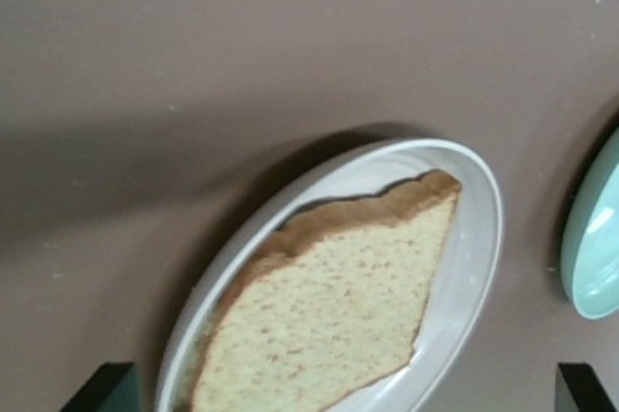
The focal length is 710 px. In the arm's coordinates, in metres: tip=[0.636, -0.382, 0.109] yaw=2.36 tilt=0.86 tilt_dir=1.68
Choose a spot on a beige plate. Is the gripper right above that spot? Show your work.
Beige plate: at (471, 285)
Where the gripper would land: (130, 159)
Gap right in the image ≈ 0.156 m
Gap up in the image ≈ -0.162 m
Image right, in the arm's axes = (cos(yaw), sin(yaw)) = (cos(2.36), sin(2.36)) = (-0.710, 0.704)
Image up, in the arm's axes = (-sin(yaw), cos(yaw)) = (-0.704, -0.710)
Move = gap right · image right + gap up · image up = 0.156 · (-0.710, 0.704) + (-0.162) · (-0.704, -0.710) = (0.003, 0.225) m
New position = tip + move = (0.636, -0.382) + (0.003, 0.225) = (0.639, -0.157) m
Length of the move = √(0.003² + 0.225²) = 0.225 m
Lined up (within 0.02 m)? 0.225 ≥ 0.02, so no
